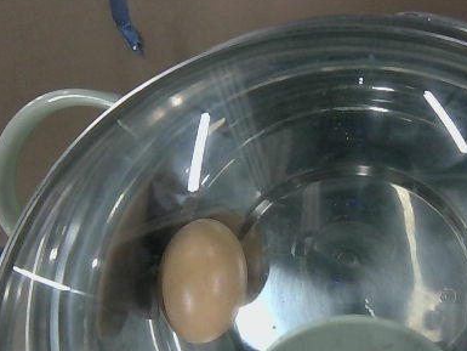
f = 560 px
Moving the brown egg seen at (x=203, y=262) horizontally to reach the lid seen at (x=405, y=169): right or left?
right
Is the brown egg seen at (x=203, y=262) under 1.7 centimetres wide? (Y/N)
N
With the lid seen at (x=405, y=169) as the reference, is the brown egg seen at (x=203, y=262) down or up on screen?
down
